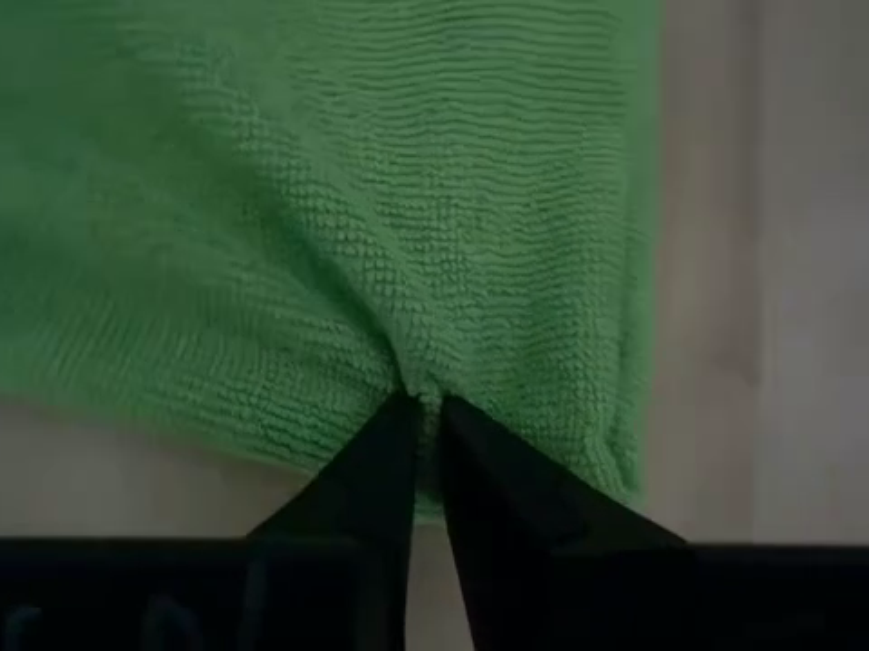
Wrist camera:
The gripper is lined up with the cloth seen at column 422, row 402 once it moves 3 mm left and 7 mm up.
